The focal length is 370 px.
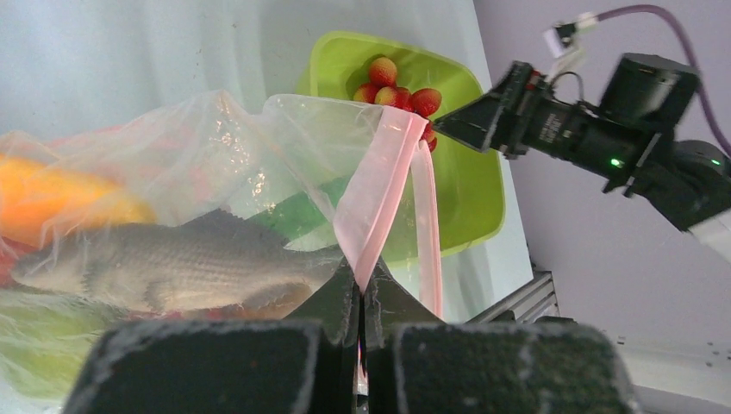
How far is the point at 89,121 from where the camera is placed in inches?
12.39

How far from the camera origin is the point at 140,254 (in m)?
0.266

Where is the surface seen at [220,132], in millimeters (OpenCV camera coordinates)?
(-137, -70, 343)

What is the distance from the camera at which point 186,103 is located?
366 mm

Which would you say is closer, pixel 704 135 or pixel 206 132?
pixel 206 132

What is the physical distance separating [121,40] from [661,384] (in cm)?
69.5

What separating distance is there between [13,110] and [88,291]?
0.154 meters

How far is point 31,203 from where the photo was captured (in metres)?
0.262

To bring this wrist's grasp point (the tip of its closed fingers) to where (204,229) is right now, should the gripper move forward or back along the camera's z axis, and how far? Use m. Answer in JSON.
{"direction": "forward", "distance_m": 0.137}

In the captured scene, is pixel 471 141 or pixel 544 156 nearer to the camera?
pixel 471 141

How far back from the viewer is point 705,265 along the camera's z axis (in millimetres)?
650

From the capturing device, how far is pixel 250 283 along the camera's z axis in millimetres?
274

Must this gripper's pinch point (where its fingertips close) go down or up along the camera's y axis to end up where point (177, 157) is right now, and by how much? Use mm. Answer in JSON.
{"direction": "up", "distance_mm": 63}

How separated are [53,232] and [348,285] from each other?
27.4 cm

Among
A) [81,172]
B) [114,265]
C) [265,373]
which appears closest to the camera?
[265,373]

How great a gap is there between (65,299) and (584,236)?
85.9 cm

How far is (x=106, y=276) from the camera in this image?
0.862ft

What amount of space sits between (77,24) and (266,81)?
0.178 m

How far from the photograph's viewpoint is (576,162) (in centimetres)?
39.8

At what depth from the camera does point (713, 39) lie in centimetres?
60.1

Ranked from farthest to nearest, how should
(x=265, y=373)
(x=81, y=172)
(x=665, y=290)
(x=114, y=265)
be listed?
(x=665, y=290), (x=81, y=172), (x=114, y=265), (x=265, y=373)

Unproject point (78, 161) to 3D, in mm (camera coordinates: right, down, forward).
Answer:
(-235, -37, 298)

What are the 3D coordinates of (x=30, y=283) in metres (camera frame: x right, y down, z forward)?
(-0.241, 0.054, 0.262)

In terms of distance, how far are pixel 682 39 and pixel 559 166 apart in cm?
29.1

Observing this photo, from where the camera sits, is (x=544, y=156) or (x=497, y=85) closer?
(x=497, y=85)

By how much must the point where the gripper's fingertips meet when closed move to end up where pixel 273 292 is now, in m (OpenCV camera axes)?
(-0.068, 0.044, 0.124)

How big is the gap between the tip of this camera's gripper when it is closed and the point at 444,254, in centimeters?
36.0
